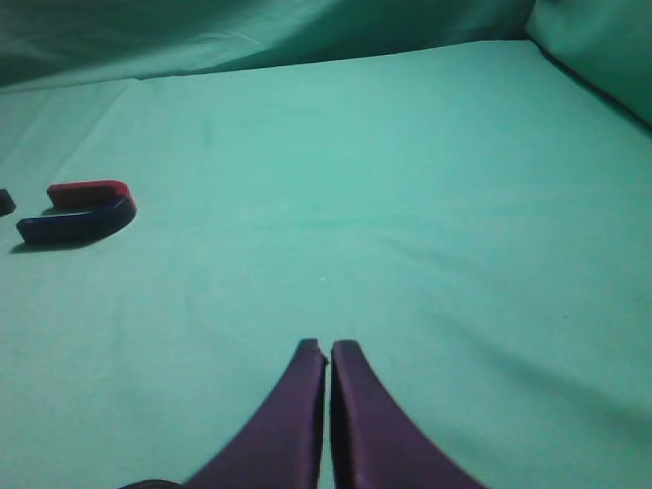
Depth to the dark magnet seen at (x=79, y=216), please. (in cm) Looks like 37.1 cm.
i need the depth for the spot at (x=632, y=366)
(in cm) It's 24.4 cm away.
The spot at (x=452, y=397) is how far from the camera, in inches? Looks like 9.5 in.
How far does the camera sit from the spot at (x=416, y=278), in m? 0.306 m.
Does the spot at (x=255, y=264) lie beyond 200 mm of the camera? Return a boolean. true
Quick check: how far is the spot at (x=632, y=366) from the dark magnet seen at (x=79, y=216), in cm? About 36.2 cm apart.
